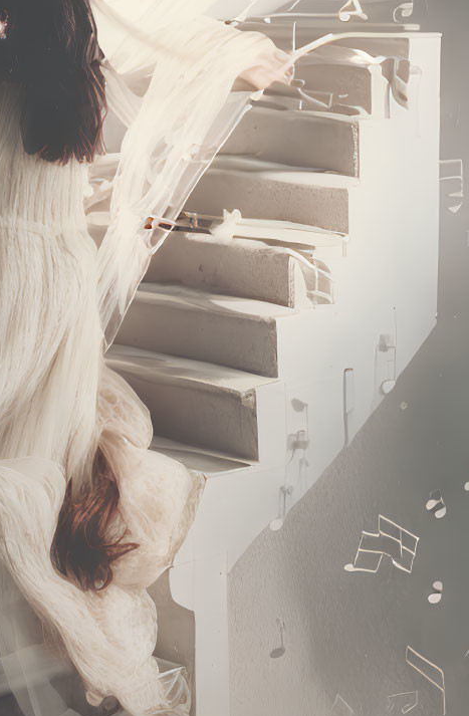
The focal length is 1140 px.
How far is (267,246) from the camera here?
2.04m

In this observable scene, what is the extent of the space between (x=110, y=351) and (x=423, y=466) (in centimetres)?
74

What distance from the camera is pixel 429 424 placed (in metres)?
2.35

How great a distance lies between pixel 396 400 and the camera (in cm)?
229

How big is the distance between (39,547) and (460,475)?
93cm

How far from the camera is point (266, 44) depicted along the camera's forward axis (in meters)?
2.01

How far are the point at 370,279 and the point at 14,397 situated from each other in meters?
0.71

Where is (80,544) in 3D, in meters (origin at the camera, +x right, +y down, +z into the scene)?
(-0.25, 0.31, 1.94)

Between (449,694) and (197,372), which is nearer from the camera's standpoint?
(197,372)

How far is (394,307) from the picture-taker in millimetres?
2225

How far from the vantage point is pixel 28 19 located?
178 centimetres

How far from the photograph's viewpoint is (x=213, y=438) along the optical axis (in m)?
2.05

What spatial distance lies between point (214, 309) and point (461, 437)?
66 centimetres

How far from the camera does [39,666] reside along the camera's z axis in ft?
6.36

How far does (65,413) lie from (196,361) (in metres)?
0.27

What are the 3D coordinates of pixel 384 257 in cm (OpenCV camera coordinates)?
(29, -19, 220)

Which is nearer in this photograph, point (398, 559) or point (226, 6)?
point (226, 6)

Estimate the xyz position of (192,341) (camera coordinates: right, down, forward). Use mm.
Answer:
(-75, -29, 2053)

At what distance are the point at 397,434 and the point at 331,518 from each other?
0.21 meters

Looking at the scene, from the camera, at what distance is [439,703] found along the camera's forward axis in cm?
244
